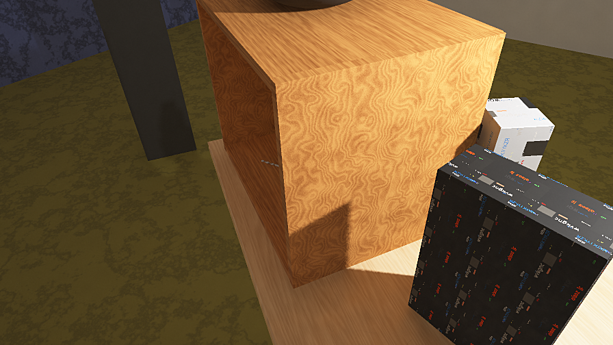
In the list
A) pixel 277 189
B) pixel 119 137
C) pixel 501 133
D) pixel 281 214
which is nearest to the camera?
pixel 501 133

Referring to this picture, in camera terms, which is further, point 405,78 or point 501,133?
point 501,133

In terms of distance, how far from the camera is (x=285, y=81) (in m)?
0.359

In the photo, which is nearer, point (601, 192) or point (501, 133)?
point (501, 133)

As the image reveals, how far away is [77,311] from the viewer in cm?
156.7

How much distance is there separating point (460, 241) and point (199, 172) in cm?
198.6

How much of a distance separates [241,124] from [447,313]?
503 mm

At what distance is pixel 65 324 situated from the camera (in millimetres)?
1524

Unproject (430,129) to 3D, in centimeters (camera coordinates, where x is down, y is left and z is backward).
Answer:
(-5.1, -14.7, -47.3)

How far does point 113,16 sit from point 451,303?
1949 millimetres

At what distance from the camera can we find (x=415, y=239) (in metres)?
0.599

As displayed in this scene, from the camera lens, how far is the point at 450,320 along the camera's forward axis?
462 mm

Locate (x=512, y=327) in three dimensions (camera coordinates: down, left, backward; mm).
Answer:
(151, -201, -390)

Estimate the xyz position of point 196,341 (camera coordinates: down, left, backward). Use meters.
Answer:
(0.615, 0.401, -1.451)

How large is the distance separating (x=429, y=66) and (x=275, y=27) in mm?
185

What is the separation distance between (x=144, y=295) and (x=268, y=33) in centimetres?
146.3

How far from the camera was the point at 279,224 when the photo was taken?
62.0cm

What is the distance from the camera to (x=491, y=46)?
17.18 inches

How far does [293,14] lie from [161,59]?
172.1 cm

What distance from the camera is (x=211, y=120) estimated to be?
267.0 centimetres

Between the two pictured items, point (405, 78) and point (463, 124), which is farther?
point (463, 124)

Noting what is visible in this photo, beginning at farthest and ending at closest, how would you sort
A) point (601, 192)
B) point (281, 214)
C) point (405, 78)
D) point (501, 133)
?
point (601, 192) → point (281, 214) → point (501, 133) → point (405, 78)

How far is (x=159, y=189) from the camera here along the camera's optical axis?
2.127 meters
